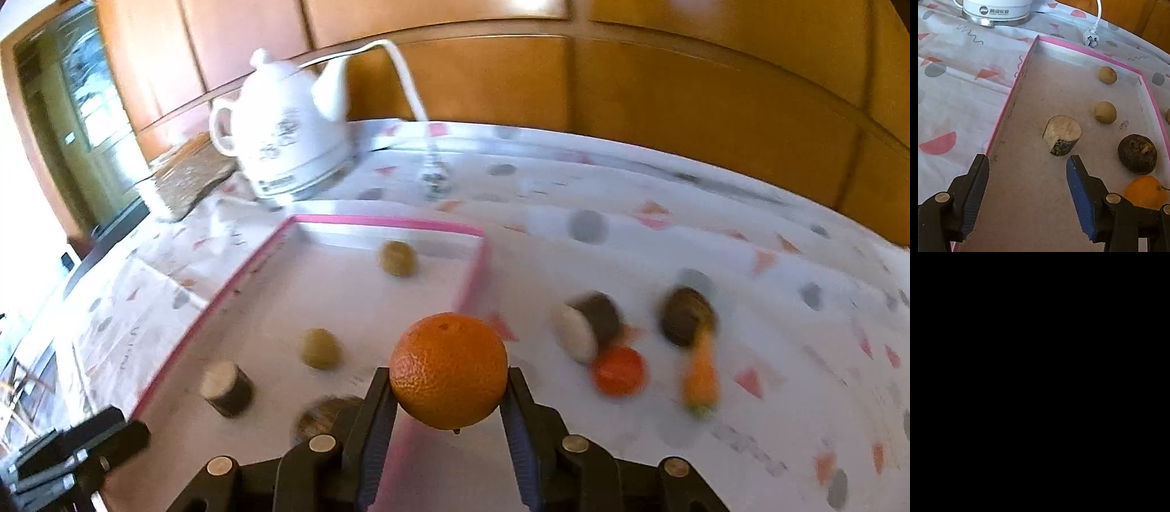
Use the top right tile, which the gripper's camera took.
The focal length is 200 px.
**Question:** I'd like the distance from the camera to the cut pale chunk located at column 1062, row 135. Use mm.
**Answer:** 173 mm

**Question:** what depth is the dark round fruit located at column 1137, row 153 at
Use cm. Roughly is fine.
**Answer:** 18 cm

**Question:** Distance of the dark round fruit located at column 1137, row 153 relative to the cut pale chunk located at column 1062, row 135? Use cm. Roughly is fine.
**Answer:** 8 cm

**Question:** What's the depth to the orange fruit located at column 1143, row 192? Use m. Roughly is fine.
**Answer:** 0.14 m

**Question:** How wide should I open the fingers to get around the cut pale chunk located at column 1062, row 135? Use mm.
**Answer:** 32 mm

